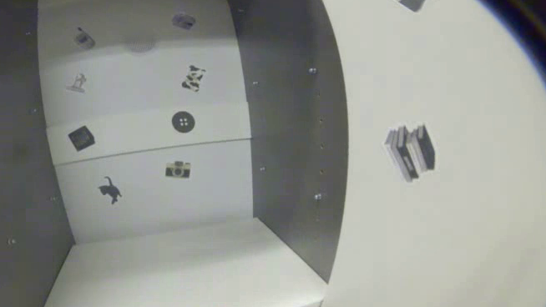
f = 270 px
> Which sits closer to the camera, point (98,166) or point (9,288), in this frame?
point (9,288)
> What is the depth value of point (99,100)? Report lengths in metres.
0.378
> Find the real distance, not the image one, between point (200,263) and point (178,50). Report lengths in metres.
0.403
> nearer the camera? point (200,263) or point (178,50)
point (200,263)
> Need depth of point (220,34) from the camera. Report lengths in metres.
0.468
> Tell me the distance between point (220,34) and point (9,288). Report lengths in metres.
0.543
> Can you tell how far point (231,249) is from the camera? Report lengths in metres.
0.377
